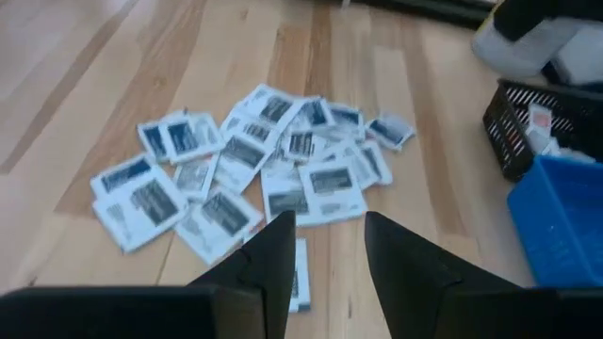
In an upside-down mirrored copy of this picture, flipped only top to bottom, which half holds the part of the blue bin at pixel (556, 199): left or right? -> right
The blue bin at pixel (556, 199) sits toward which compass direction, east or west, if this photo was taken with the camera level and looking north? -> east
